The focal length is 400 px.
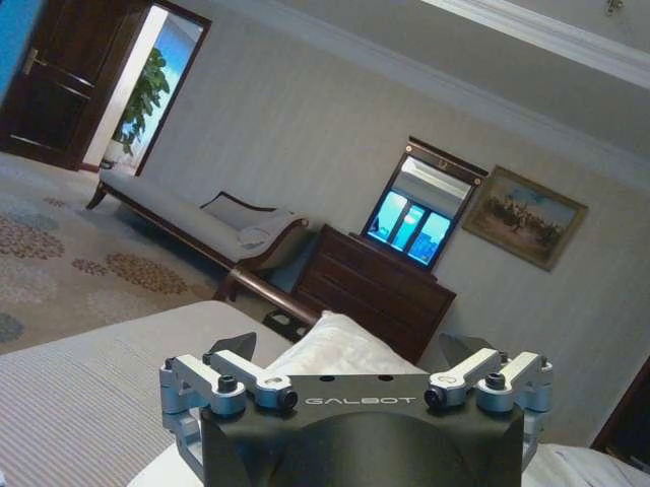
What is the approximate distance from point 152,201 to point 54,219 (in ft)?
2.349

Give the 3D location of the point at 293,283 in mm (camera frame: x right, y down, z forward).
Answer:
(-303, 321, 3661)

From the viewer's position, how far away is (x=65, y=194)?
348.0cm

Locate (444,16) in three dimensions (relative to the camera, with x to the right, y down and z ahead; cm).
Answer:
(78.6, -154.4, 264.3)

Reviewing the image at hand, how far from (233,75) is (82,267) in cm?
241.8

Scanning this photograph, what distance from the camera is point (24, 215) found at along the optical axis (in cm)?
265.9

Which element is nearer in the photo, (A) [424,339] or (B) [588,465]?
(B) [588,465]

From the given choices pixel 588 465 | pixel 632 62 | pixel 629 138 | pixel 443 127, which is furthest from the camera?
pixel 443 127

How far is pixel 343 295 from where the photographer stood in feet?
10.381

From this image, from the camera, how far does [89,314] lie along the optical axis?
1968 mm

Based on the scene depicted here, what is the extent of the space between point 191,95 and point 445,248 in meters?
2.878

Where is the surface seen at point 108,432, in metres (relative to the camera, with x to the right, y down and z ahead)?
(-0.424, 0.360, 0.773)

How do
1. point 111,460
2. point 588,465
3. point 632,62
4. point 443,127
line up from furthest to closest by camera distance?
point 443,127, point 632,62, point 588,465, point 111,460

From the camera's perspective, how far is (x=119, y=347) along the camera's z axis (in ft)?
3.485

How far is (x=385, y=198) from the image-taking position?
3.536m

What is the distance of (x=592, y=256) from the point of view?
322.3 centimetres

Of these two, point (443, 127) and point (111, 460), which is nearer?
point (111, 460)

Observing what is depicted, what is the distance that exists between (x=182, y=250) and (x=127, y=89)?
2.240m

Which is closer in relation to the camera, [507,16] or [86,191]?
[507,16]

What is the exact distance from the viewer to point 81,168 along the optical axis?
4.456 m

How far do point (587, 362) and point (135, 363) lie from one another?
347.8cm

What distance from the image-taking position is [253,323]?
1.678 metres

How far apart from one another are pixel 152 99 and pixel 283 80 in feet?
7.239
